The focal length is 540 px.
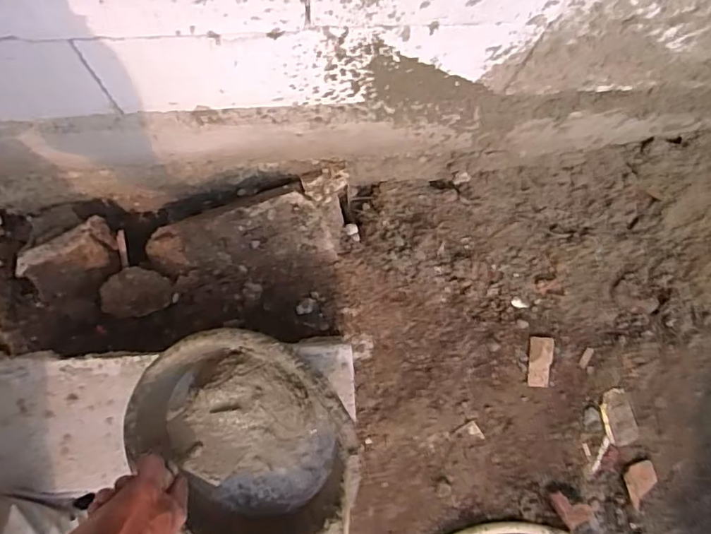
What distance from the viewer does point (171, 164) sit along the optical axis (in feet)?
3.159

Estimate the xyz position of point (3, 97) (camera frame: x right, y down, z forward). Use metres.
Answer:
(-0.473, -0.227, 0.720)

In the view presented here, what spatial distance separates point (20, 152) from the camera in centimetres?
85.0

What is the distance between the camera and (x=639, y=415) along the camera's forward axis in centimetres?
98.9

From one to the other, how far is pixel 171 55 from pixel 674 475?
107.9cm

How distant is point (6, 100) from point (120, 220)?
1.322 feet

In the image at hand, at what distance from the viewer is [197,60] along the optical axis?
681 millimetres

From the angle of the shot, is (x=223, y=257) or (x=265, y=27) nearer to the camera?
(x=265, y=27)

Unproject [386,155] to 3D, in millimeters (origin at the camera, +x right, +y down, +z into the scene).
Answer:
(59, -207, 1001)

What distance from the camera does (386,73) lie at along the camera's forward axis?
75.6 cm

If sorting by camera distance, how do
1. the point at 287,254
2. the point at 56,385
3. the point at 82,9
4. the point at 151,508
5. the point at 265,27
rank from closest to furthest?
1. the point at 151,508
2. the point at 82,9
3. the point at 265,27
4. the point at 56,385
5. the point at 287,254

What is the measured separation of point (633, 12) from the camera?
0.659 m

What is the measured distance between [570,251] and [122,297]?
84.6 cm

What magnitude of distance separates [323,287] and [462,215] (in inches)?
12.11

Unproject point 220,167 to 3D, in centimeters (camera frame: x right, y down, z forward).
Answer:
(-24.7, -18.3, 98.3)

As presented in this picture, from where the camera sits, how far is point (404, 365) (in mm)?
1009

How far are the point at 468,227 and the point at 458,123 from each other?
0.235 metres

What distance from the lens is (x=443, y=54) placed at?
723mm

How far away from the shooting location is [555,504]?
3.065 feet

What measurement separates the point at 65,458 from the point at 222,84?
586 mm

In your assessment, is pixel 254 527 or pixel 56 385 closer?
pixel 254 527

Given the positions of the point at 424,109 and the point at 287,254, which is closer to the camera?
the point at 424,109

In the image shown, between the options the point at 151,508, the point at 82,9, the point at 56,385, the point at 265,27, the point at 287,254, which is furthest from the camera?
the point at 287,254
